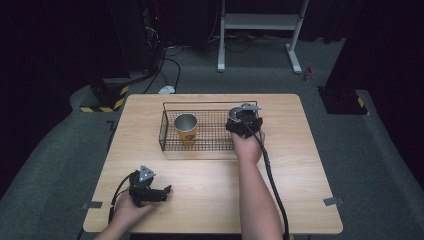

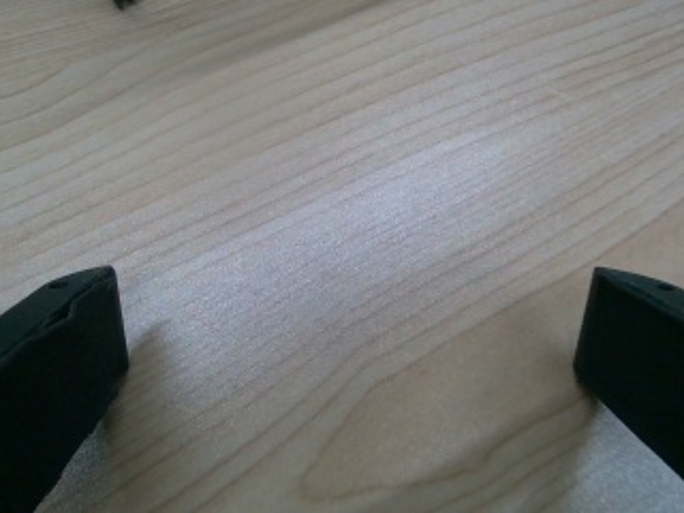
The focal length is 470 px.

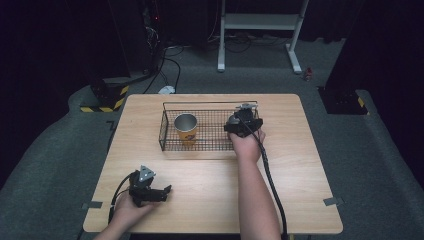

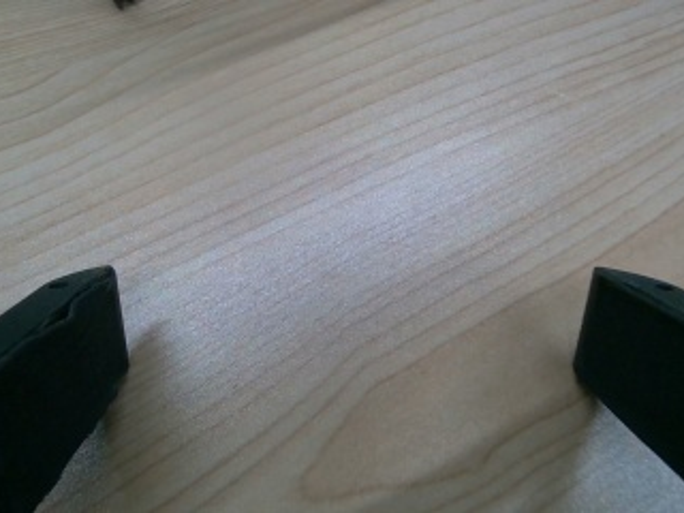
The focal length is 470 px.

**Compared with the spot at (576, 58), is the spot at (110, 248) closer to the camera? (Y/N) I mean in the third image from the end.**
Y

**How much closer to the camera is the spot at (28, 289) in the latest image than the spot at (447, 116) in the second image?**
32 mm

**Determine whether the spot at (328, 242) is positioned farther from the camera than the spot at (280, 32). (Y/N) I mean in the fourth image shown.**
N

